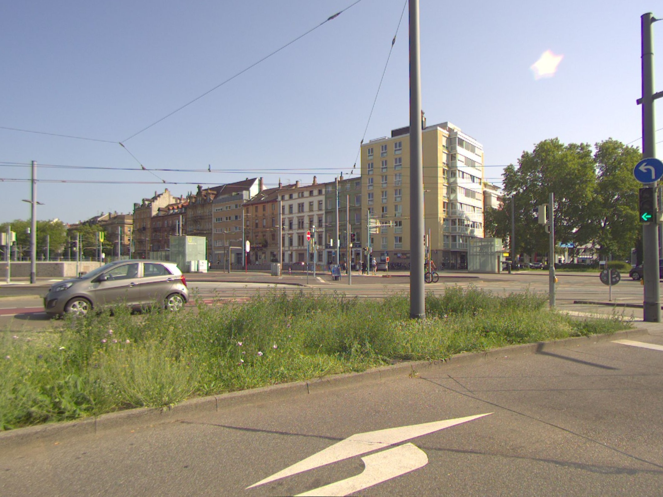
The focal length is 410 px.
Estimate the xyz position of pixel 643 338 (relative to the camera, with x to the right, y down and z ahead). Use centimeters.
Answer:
(563, 157, 753)

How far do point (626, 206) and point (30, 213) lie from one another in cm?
7111

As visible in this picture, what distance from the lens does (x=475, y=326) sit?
7155mm

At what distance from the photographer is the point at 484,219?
68.8m

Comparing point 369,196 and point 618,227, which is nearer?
point 618,227

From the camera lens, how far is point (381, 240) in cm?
7472

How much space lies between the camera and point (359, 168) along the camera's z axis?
256 feet

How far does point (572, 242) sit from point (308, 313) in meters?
76.5

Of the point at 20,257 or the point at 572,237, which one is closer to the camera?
the point at 20,257

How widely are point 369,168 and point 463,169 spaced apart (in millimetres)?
16566

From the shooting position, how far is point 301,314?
7.49 meters

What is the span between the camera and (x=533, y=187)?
6567 centimetres

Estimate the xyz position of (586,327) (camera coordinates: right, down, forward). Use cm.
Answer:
(485, 145, 793)

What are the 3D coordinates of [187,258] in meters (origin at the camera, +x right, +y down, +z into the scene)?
(-16.70, 1.13, 46.92)

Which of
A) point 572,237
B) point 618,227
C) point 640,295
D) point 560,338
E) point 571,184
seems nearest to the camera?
point 560,338

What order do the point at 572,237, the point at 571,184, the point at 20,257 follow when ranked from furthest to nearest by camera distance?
1. the point at 572,237
2. the point at 571,184
3. the point at 20,257

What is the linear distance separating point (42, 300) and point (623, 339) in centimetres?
1593

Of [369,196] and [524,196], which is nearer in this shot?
[524,196]

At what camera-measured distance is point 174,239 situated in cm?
4829

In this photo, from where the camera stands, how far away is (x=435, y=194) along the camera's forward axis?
2681 inches

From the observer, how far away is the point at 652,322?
9533 millimetres

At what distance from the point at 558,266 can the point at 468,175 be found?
25.0m

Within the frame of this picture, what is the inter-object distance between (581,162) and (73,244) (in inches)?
2467
